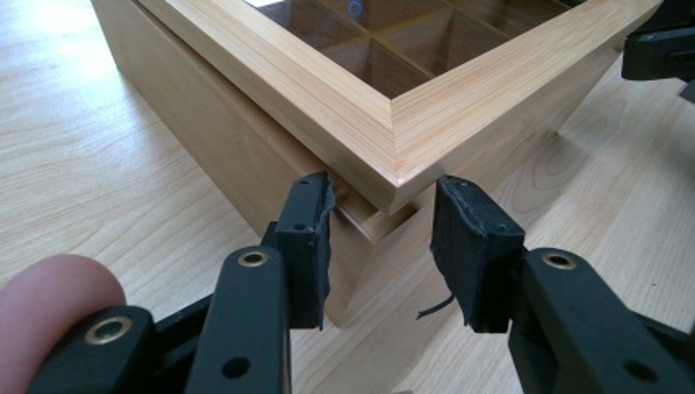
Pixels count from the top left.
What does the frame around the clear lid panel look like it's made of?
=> Light wood, or wood-look
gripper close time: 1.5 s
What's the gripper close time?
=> 1.5 s
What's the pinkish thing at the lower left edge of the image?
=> Looks like a person's fingertip
What's farther from the viewpoint: the point at (x=135, y=99) or the box at (x=394, y=123)? Reply in plain English.
=> For the point at (x=135, y=99) versus the box at (x=394, y=123), the deeper object is the point at (x=135, y=99).
The point at (x=304, y=164) is how far from the camera? Reply in plain English.
=> The camera is separated from the point at (x=304, y=164) by 4.0 inches.
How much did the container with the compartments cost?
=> Can't tell from the photo
distance from camera to the point at (x=538, y=145)? Reply in plain English.
=> The distance from the camera to the point at (x=538, y=145) is 9.4 inches.
